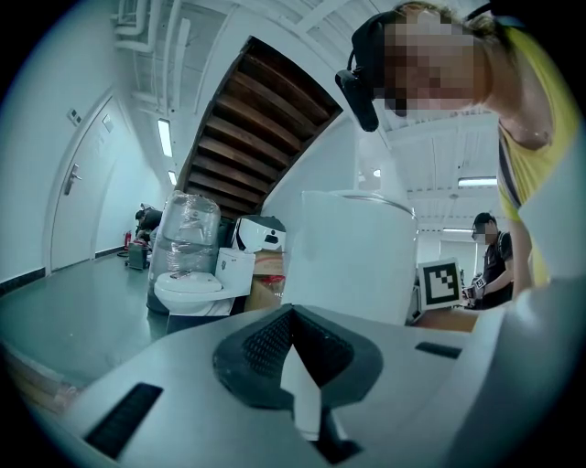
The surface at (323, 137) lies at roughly 1.67 metres from the camera.
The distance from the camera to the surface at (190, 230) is 1.05 metres.
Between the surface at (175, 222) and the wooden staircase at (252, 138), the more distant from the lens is the wooden staircase at (252, 138).
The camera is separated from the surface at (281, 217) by 2.02 metres.
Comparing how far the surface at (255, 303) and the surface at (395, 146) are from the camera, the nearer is the surface at (255, 303).
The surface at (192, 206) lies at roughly 1.06 metres from the camera.
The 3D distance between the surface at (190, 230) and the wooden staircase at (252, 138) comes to 1.31 metres.
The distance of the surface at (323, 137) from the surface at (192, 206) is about 1.82 metres.
